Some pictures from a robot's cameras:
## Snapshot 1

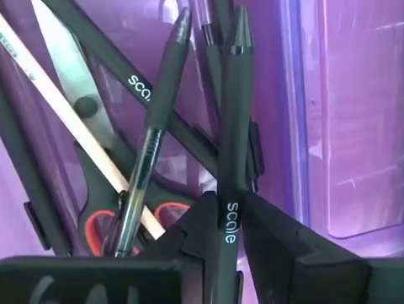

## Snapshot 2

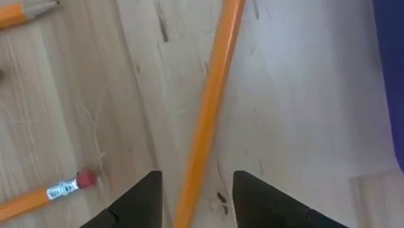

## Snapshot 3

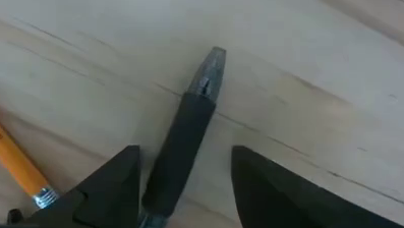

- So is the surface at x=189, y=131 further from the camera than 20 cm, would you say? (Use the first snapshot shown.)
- no
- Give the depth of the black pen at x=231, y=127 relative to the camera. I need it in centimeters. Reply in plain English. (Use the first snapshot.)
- I'd say 9 cm.
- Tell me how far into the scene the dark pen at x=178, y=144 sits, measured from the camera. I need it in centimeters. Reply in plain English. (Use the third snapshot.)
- It's 10 cm away.
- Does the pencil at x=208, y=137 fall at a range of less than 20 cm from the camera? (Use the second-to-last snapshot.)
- yes
